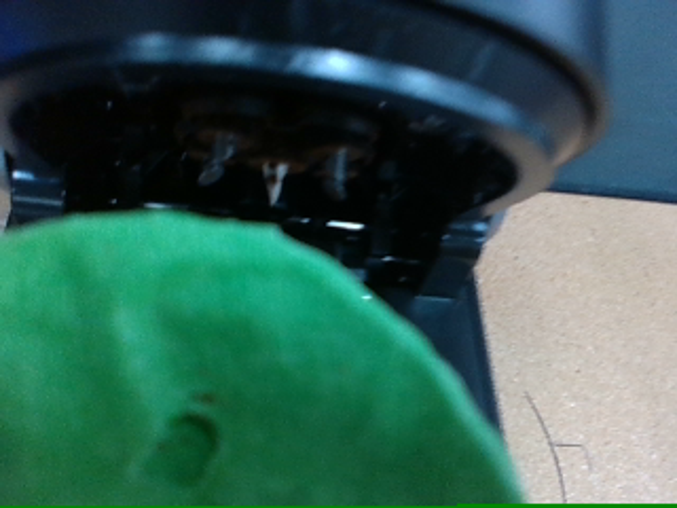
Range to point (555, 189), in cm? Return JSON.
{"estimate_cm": 60.7}

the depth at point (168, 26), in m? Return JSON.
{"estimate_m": 0.069}

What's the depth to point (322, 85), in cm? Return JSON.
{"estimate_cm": 7.2}

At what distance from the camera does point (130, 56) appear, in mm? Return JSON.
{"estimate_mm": 71}

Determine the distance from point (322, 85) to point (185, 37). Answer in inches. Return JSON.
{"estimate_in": 0.6}

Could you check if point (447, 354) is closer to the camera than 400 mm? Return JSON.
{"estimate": true}

